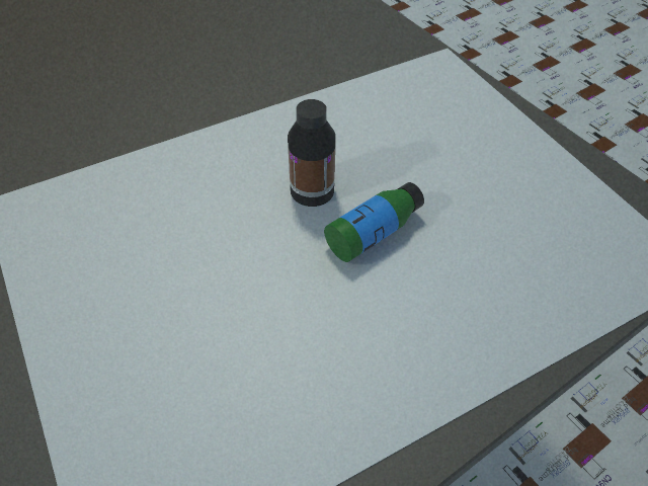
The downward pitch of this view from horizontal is 51 degrees.
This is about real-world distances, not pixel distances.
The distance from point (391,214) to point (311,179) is 9.2 centimetres.
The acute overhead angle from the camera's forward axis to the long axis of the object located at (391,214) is 50 degrees.
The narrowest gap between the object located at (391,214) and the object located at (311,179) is 4.3 centimetres.
